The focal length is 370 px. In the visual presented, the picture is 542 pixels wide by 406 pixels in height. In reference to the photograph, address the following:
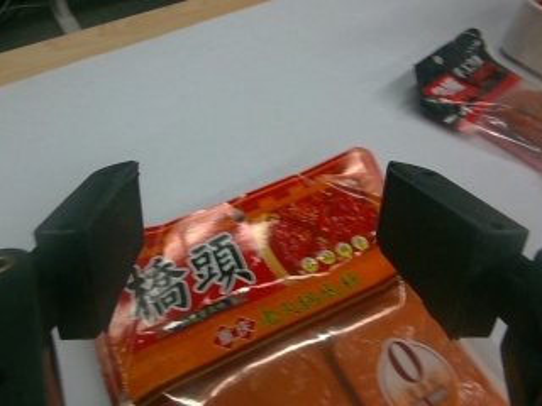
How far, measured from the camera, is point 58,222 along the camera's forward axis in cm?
7.1

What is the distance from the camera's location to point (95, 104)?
27.1 cm

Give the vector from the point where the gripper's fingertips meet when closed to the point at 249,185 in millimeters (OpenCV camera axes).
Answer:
(-9, -7, 138)

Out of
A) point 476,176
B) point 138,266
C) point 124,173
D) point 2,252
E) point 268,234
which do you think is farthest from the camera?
point 476,176

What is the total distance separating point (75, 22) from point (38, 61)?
1.367m

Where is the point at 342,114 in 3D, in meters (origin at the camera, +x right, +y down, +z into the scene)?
(0.056, -0.071, 0.298)

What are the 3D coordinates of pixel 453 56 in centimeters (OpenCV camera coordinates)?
(15.9, -12.9, 33.8)

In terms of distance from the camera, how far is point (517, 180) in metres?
0.279

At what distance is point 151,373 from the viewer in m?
0.161

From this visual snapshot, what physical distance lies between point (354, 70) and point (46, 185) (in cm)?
26.7

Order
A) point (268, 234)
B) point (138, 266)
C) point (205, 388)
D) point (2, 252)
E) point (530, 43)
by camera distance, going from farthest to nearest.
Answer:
point (530, 43)
point (268, 234)
point (138, 266)
point (205, 388)
point (2, 252)

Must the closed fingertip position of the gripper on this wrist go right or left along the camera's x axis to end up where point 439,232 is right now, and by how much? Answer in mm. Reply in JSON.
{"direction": "right", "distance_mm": 44}

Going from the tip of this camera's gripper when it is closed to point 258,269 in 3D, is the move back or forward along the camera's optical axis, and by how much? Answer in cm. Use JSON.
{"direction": "forward", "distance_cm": 9.3}

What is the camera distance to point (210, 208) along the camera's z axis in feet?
0.708

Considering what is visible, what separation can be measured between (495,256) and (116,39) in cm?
36.5

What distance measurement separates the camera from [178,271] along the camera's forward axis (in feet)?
0.628

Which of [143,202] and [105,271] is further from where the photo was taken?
[143,202]

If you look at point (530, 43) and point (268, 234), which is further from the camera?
point (530, 43)

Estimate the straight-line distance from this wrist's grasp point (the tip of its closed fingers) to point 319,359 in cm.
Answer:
10.2

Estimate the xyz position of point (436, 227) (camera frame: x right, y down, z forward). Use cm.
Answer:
(3.8, 0.6, 9.0)

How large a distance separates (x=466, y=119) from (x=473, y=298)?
9.82 inches

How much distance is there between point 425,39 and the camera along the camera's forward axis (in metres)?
0.378

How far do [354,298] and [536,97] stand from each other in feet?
0.783

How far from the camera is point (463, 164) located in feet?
0.924

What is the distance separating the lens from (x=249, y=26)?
1.174 ft

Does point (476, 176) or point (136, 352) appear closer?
point (136, 352)
